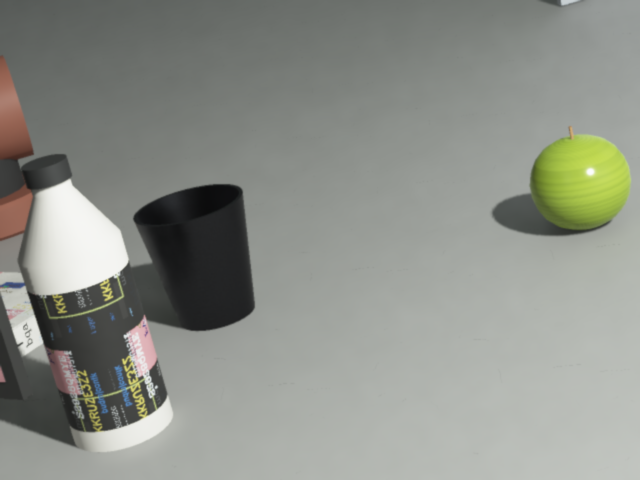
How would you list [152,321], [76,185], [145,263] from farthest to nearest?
[76,185], [145,263], [152,321]

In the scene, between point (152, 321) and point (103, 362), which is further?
point (152, 321)

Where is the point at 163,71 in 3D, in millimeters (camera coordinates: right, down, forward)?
(-220, -237, 2093)

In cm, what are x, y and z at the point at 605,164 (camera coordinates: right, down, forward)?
(21.5, -5.7, 112.4)

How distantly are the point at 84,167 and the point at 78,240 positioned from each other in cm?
76.4

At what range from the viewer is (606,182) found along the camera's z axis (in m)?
1.122

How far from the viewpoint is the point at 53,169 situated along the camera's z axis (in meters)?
0.939

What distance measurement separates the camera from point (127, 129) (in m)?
1.816

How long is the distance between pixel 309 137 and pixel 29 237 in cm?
67.6

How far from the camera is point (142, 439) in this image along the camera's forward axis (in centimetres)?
98.3

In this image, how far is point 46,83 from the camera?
2204 mm

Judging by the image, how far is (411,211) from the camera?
4.244 ft

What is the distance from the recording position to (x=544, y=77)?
160.5cm

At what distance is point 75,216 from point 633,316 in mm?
373

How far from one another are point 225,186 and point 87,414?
258 millimetres

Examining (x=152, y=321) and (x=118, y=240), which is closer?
(x=118, y=240)

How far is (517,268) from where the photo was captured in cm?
111.7

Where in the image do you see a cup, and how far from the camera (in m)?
(201,254), 1.111 m
